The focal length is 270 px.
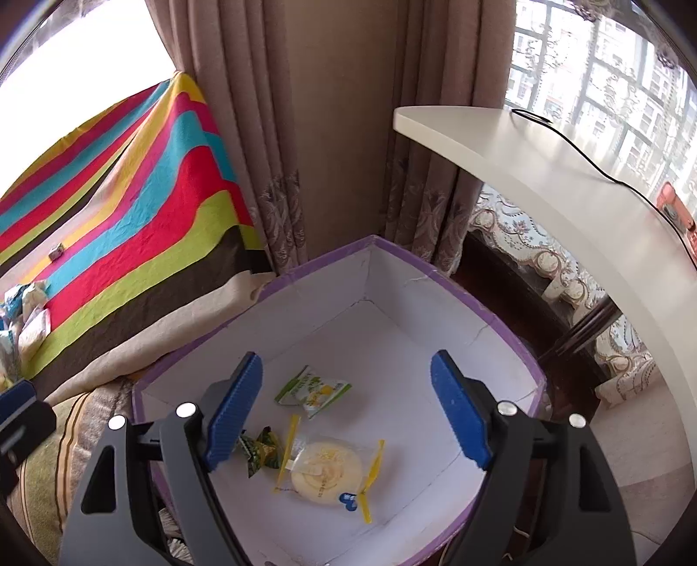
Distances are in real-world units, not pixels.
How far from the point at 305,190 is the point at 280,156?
0.146 meters

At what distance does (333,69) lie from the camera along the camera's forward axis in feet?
1.528

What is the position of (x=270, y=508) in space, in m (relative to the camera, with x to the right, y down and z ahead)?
(-0.080, 0.229, 0.197)

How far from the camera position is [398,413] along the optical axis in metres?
0.279

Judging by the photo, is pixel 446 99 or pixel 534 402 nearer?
pixel 534 402

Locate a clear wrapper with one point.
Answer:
(327, 468)

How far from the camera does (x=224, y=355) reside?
250 millimetres

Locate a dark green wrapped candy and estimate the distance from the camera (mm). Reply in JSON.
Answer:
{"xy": [258, 450], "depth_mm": 225}

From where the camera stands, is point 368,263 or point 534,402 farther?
point 368,263

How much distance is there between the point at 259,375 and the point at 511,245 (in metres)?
1.013

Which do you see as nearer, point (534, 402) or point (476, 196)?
point (534, 402)

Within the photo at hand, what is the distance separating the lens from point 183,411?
0.067 m

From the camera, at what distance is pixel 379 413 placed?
0.277m

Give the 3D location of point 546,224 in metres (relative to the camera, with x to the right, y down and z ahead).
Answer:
(0.132, -0.041, 0.140)

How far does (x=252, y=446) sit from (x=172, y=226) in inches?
9.97

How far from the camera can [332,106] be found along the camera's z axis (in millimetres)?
547

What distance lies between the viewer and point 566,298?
738 mm

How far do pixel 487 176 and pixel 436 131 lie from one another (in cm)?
5.9

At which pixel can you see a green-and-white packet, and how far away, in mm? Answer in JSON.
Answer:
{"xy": [312, 389], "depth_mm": 262}

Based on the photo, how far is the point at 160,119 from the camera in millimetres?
251

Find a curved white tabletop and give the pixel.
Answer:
(566, 165)
